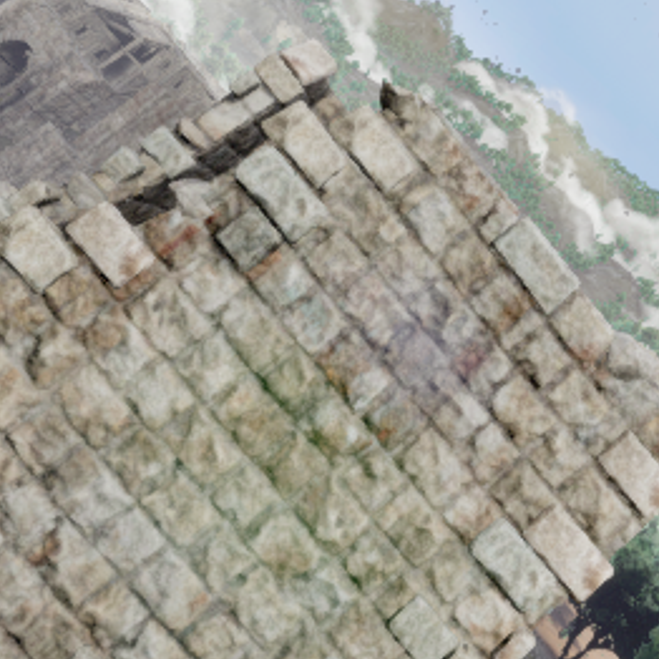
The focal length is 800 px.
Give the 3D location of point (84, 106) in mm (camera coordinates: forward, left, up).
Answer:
(50688, 14003, 13456)

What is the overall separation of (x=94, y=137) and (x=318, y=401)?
4412 centimetres

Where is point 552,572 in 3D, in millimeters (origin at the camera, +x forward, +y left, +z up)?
(6667, -1865, -1985)

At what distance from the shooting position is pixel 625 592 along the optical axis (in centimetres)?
4637

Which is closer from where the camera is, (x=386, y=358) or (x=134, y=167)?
(x=386, y=358)

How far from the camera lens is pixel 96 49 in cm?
6240

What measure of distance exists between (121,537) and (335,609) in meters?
1.72

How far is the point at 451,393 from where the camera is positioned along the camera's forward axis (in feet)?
21.7

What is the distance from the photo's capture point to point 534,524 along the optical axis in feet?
21.7

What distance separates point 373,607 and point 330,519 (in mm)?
784

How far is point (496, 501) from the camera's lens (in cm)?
666

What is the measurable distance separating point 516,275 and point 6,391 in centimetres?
397

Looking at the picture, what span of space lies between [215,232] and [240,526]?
7.52 ft

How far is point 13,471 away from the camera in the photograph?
6.80 metres

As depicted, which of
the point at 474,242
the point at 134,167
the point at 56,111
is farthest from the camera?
the point at 56,111

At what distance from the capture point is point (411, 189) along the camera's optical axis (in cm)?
650

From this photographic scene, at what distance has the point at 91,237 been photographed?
6587 mm

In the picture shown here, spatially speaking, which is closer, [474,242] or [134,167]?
[474,242]

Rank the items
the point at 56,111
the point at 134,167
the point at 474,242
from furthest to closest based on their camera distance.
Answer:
the point at 56,111 → the point at 134,167 → the point at 474,242

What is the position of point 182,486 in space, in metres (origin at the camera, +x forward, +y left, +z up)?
(6.76, 1.04, -1.16)

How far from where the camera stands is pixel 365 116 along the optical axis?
6415 mm

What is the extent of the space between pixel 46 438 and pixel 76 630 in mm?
1442

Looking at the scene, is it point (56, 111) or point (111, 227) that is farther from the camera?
point (56, 111)
